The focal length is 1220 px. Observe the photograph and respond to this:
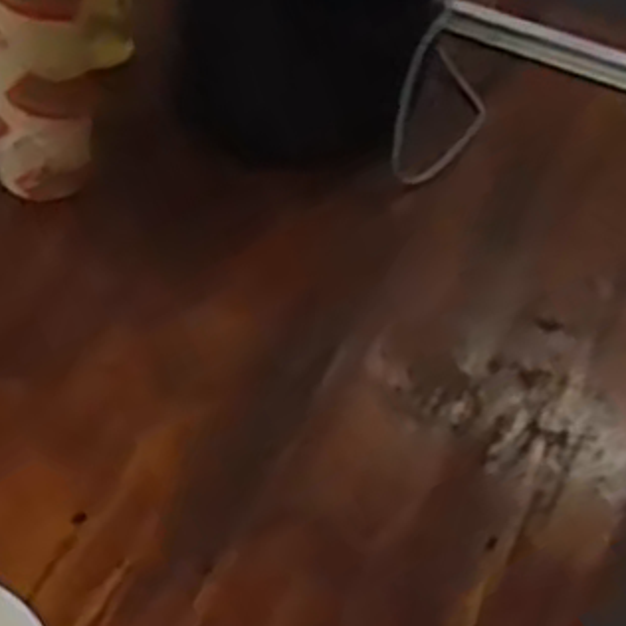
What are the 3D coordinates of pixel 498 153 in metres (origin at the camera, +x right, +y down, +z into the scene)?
(0.194, -0.166, 1.322)

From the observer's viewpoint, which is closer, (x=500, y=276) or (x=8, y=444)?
(x=8, y=444)

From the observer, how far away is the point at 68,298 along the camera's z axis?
1.072 metres

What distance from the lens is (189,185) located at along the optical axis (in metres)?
1.194

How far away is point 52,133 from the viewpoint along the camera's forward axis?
3.660 ft

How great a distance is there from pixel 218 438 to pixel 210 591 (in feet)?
0.505

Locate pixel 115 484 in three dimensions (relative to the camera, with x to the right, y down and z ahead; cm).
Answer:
(-16.2, 14.0, 98.3)

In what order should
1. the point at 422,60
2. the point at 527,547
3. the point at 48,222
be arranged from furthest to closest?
the point at 422,60, the point at 48,222, the point at 527,547

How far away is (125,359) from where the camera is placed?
1.049 meters

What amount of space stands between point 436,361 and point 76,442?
12.98 inches

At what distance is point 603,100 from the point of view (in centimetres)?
134.7

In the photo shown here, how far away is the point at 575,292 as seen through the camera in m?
1.217

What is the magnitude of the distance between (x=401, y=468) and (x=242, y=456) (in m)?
0.135

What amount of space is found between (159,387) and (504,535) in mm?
317

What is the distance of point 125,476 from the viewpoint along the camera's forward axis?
101.1 centimetres

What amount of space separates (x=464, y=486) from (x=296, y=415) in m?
0.153

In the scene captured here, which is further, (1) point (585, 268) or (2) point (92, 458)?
(1) point (585, 268)

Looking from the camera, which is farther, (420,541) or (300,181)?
(300,181)

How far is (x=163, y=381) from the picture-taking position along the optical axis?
104.9 cm

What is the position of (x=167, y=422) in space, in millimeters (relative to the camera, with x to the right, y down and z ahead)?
(-125, 94, 1038)

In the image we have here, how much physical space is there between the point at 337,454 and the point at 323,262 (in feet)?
0.762

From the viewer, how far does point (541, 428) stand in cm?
107.1

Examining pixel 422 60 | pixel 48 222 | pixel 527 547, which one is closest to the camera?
pixel 527 547
